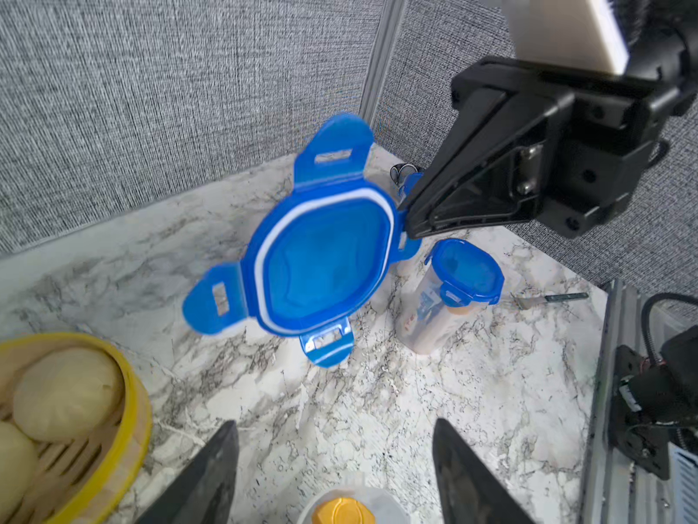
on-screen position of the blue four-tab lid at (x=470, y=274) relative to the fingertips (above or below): above
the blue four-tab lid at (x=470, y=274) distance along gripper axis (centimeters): 22.7
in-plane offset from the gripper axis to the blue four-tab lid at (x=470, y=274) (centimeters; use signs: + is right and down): (15.7, 6.7)
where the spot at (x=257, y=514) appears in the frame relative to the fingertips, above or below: below
